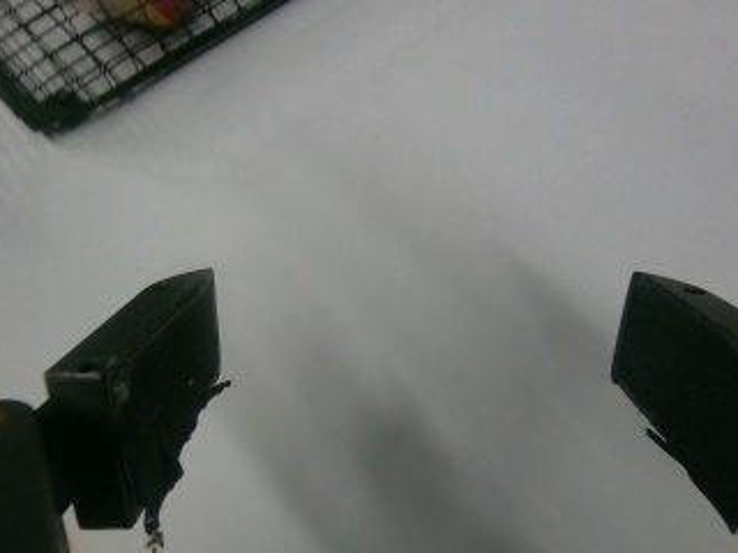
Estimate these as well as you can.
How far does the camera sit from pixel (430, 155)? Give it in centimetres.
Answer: 19 centimetres.
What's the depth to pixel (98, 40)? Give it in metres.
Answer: 0.23 metres.
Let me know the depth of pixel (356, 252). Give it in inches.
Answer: 7 inches.
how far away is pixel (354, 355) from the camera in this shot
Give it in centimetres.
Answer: 16 centimetres.
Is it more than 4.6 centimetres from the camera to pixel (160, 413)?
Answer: Yes.
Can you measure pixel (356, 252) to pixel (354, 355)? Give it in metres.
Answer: 0.04 metres.
